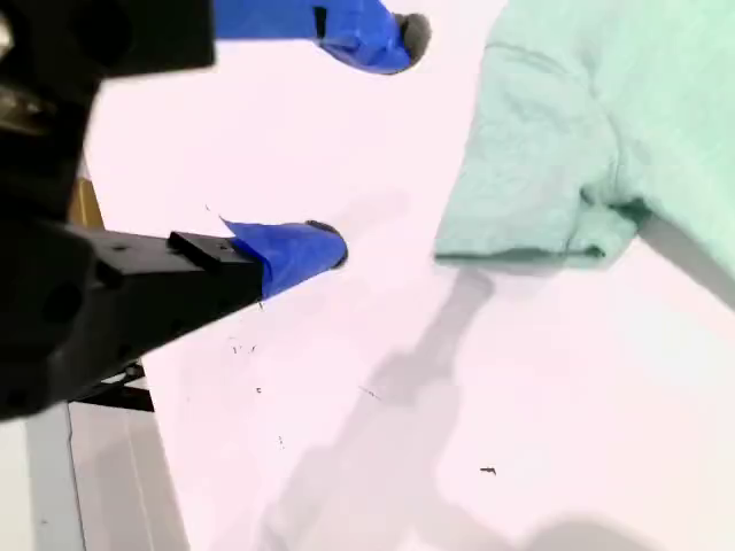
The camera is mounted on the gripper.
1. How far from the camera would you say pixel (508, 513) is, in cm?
The distance from the camera to pixel (508, 513) is 14.0 cm.
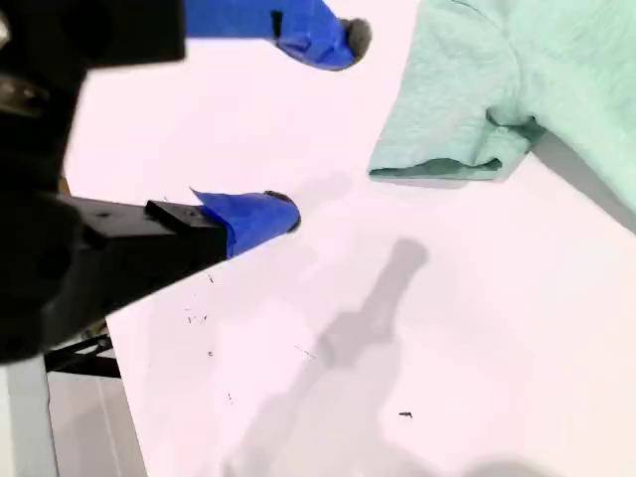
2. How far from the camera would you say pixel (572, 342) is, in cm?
The distance from the camera to pixel (572, 342) is 12.4 cm.
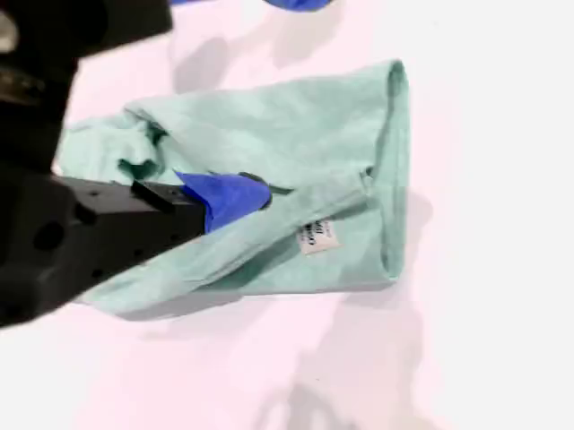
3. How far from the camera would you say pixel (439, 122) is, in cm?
The distance from the camera to pixel (439, 122) is 15.7 cm.
